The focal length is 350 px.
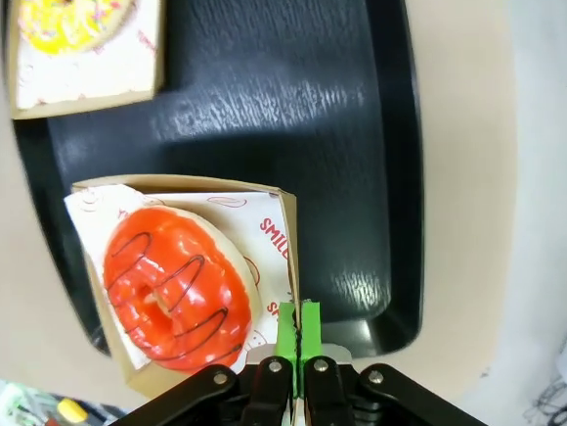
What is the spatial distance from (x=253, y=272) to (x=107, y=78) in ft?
0.547

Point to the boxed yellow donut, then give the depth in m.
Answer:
(71, 9), 0.172 m

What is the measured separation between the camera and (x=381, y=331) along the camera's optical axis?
0.260 meters

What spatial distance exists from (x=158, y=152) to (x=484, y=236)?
248 mm

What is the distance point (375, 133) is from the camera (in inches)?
8.69

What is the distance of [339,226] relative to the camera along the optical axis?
0.805 feet

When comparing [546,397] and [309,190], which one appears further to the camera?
[546,397]

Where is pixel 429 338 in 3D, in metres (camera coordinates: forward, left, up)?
(0.275, -0.126, -0.107)

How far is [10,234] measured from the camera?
0.943ft

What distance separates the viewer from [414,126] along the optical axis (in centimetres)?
19.4

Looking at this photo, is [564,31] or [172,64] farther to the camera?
[564,31]

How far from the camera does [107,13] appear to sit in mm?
176

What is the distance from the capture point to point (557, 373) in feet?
4.341

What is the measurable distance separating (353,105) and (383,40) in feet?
0.152

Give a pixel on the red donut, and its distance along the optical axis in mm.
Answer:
(169, 284), 140 mm

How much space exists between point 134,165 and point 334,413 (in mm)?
222

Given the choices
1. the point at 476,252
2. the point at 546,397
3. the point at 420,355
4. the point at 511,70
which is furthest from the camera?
the point at 546,397

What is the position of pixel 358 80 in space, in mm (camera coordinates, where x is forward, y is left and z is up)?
(210, -47, 84)

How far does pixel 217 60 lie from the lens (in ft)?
0.699
